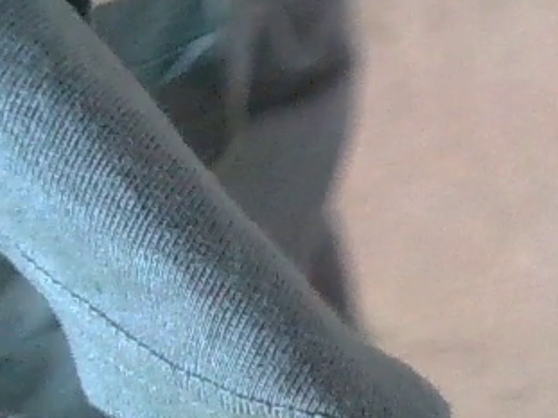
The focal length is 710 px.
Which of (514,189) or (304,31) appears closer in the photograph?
(304,31)

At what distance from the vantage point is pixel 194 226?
7.7cm

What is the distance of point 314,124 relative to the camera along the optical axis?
0.30 metres

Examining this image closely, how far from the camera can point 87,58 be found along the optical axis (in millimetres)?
80

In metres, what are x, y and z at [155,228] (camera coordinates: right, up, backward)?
(-0.013, -0.002, -0.076)

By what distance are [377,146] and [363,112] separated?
1.9cm

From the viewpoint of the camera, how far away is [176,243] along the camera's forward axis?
76mm

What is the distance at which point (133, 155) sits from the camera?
0.252ft

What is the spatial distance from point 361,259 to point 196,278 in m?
0.28

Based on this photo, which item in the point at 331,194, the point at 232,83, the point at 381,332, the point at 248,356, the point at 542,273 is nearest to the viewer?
the point at 248,356

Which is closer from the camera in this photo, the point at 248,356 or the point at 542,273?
the point at 248,356

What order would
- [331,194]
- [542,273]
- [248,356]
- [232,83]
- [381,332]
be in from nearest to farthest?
[248,356] < [232,83] < [331,194] < [381,332] < [542,273]

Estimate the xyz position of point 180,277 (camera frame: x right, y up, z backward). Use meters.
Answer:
(-0.010, -0.007, -0.076)

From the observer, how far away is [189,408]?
0.294 ft

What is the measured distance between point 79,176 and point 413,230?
0.29 m

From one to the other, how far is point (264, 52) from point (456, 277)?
173 mm

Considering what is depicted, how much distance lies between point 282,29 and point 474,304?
0.647 feet

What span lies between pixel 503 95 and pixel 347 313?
142 mm

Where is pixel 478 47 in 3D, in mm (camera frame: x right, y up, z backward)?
(102, 83, -348)

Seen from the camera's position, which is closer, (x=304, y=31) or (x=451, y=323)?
(x=304, y=31)

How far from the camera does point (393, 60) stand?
1.072ft

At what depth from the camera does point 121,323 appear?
0.09 meters

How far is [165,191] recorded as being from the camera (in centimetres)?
7.7
